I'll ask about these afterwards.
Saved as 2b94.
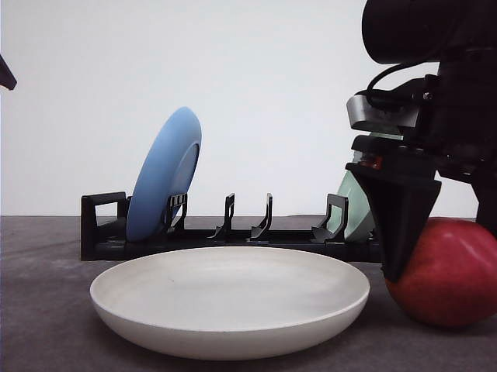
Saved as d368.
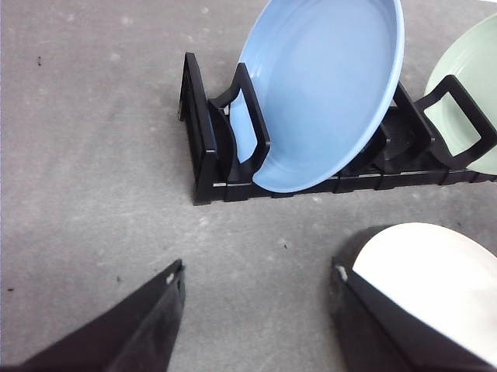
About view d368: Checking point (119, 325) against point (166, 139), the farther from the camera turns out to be point (166, 139).
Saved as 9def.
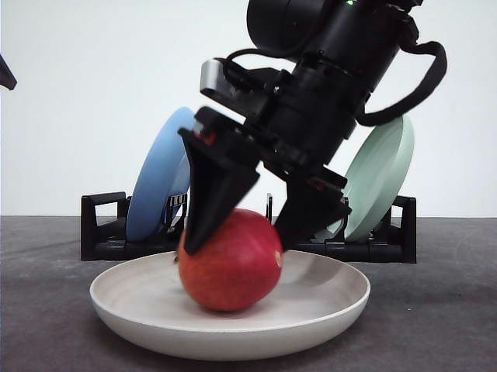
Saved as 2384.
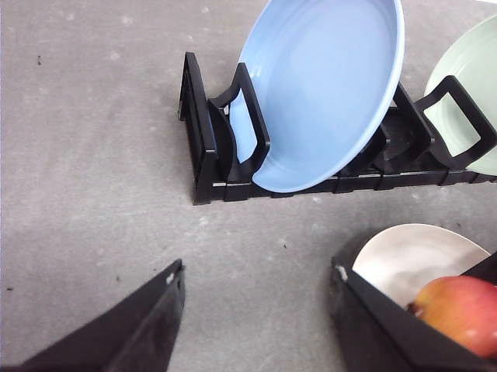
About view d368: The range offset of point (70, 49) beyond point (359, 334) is 31.2 centimeters.
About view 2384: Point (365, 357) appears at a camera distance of 9.1 centimeters.
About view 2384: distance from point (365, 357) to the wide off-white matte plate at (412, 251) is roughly 29.8 centimeters
